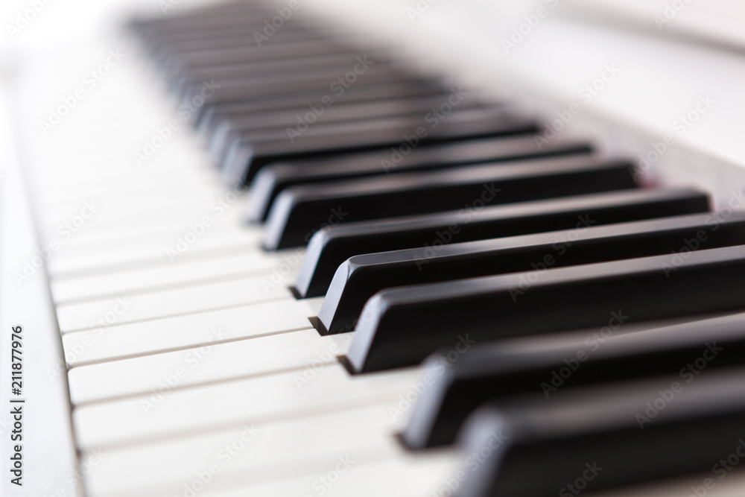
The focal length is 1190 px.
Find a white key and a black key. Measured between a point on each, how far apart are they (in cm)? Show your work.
White key: at (231, 406), depth ≈ 18.5 cm
Black key: at (486, 225), depth ≈ 23.2 cm
Offset in the image plane ≈ 5.3 cm
Depth offset = 23.2 - 18.5 = 4.7 cm
Total distance = √(offset in the image plane² + depth offset²) = √(5.3² + 4.7²) = 7.1 cm
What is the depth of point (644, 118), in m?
0.270
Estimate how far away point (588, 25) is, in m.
0.302
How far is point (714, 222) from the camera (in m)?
0.220
